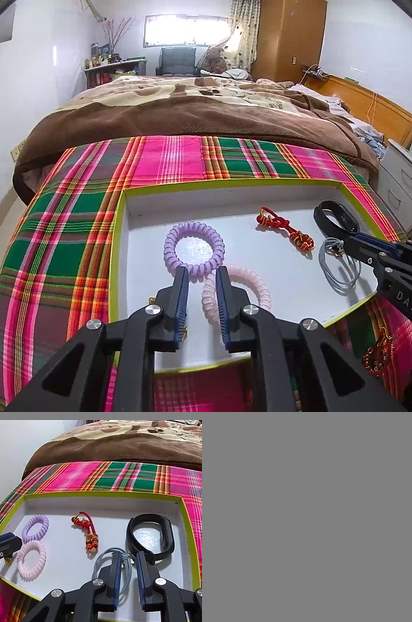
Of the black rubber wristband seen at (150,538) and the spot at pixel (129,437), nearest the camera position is the black rubber wristband seen at (150,538).
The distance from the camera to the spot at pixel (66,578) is 143 millimetres.
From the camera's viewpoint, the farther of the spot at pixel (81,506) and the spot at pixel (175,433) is the spot at pixel (175,433).
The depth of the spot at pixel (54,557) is 165 millimetres.
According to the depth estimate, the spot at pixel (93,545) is 157 millimetres from the camera.
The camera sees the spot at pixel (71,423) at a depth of 1798 millimetres.
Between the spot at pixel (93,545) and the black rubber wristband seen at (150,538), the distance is 70 millimetres.
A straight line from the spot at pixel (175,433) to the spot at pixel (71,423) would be 1818 millimetres long.
